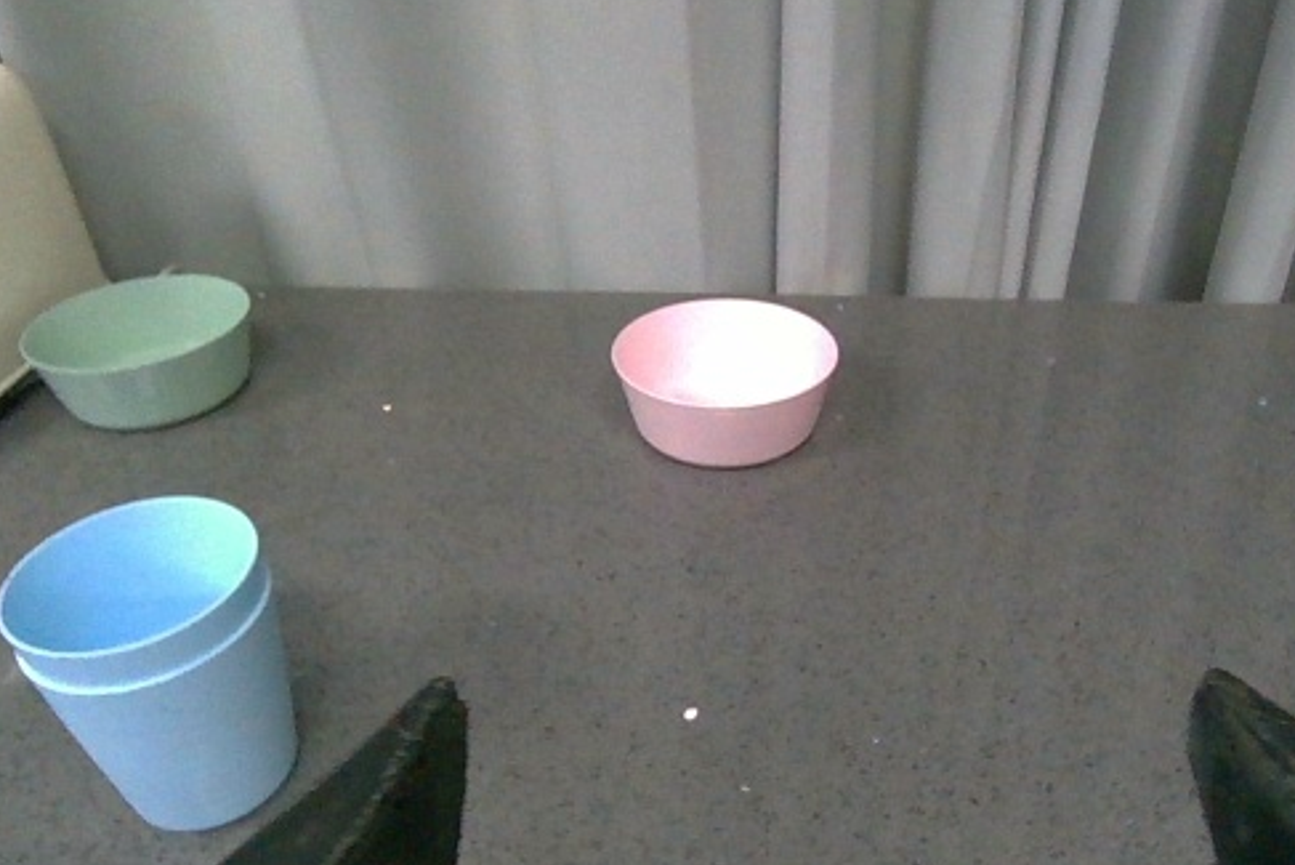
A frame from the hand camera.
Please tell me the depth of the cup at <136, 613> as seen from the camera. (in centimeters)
37.1 centimeters.
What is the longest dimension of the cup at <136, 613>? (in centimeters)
11.2 centimeters.
